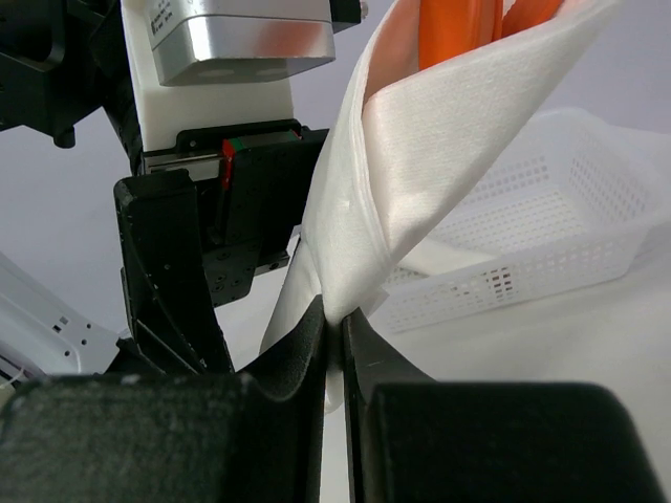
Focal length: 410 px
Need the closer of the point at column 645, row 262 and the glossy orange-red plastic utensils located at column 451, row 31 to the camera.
The glossy orange-red plastic utensils located at column 451, row 31.
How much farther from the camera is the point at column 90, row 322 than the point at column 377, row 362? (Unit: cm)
35.5 cm.
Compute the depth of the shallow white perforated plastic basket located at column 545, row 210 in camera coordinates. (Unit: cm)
53.7 cm.
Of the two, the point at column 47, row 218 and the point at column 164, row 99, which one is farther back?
The point at column 47, row 218.
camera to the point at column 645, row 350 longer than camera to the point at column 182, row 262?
Yes.
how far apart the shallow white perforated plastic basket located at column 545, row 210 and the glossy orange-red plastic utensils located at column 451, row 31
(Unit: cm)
50.9 cm.
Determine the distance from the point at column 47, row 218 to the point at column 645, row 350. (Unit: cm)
78.8 cm.
